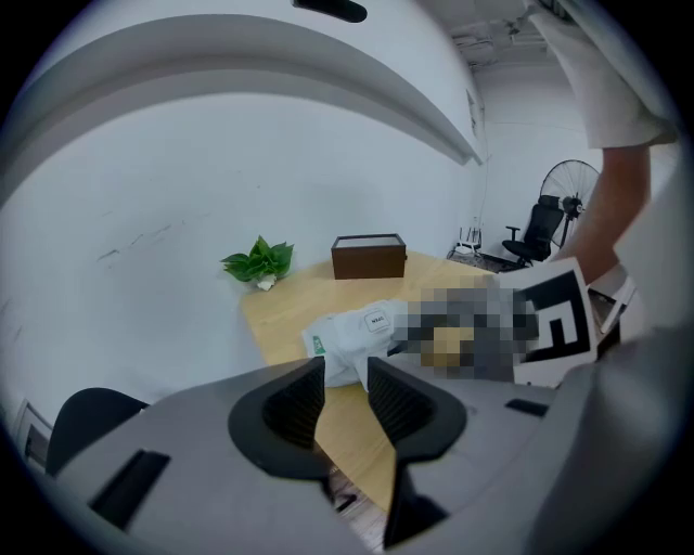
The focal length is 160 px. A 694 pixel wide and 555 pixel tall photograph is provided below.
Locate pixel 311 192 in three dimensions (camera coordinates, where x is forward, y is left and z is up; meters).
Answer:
(0.518, 0.122, 0.292)

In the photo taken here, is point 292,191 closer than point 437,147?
Yes

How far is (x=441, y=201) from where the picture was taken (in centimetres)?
123.3

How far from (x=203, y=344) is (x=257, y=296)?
267 mm

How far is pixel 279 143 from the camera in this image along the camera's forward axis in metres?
0.39

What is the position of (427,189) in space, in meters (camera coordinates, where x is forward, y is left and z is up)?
(1.022, -0.578, 0.635)

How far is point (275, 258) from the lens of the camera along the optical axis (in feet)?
1.57

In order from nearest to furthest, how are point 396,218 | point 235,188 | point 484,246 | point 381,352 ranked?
point 381,352 → point 235,188 → point 396,218 → point 484,246

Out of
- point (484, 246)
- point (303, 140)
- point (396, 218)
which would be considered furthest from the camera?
point (484, 246)

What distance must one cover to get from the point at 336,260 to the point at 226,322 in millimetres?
415

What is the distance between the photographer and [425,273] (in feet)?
1.55

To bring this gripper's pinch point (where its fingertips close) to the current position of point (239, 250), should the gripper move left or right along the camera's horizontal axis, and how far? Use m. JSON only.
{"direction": "left", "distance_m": 0.328}

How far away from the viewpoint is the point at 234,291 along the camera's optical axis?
451mm

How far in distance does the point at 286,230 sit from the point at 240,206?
0.16 m

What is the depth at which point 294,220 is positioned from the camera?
0.51 m

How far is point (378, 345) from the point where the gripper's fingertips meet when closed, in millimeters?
129

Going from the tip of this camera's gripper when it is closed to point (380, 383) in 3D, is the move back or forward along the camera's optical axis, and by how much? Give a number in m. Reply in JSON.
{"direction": "back", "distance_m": 0.025}

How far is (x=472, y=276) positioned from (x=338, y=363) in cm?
46.2

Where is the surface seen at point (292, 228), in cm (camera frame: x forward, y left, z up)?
(51.6, 18.3, 16.4)

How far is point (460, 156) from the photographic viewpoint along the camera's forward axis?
1.33 metres

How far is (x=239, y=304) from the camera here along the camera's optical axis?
0.47 m

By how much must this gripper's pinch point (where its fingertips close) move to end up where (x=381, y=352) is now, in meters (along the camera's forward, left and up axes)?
(0.106, -0.040, -0.053)

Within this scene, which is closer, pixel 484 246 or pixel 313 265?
pixel 313 265

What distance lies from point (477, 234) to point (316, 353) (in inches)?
111.67

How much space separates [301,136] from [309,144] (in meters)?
0.04

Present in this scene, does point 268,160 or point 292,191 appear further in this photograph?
point 292,191

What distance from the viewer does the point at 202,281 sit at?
1.245ft
